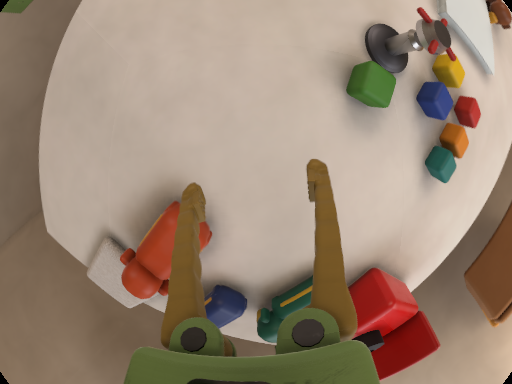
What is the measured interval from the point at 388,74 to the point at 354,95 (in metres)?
0.054

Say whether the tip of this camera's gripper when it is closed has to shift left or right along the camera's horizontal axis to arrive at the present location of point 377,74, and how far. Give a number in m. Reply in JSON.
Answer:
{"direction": "right", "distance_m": 0.140}

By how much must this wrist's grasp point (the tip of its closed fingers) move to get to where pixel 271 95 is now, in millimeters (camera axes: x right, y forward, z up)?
(21, 40, 111)

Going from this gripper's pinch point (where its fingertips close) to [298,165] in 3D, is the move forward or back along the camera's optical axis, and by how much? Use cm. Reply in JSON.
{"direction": "forward", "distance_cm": 8.0}

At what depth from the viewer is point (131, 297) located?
0.371 m

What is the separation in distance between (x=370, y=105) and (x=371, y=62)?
0.200 feet

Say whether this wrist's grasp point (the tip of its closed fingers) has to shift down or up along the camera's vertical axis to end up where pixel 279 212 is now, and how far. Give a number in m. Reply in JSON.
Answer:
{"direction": "down", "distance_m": 0.040}

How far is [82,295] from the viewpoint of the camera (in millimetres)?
940

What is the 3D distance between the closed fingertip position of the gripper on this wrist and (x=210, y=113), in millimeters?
118

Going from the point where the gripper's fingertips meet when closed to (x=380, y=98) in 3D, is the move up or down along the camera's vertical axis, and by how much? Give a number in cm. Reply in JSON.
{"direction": "up", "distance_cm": 9.9}

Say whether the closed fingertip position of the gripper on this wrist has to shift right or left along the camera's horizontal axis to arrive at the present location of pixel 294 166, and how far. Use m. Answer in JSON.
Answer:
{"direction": "right", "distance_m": 0.055}

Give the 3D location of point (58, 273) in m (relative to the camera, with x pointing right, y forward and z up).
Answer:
(-1.744, 0.882, -0.720)

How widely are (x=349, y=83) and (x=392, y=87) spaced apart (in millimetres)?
57

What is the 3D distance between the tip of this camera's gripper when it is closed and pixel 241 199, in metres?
0.106

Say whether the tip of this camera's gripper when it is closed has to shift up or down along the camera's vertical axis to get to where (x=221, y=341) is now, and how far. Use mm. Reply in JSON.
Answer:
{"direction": "down", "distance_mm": 55}

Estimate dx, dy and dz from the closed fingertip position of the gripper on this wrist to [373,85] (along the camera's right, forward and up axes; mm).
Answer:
(134, -13, 111)

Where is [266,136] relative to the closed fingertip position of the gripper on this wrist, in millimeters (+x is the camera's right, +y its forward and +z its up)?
(15, 63, 63)

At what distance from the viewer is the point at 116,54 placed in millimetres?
172

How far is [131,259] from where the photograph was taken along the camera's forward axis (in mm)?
264

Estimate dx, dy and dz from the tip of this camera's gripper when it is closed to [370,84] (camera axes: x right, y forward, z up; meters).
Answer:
(0.130, -0.013, 0.112)
